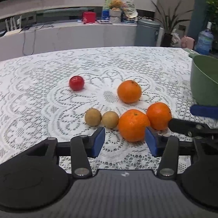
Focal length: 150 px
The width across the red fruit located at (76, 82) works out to 3.2 cm.
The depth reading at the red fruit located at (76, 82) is 27.2 cm.
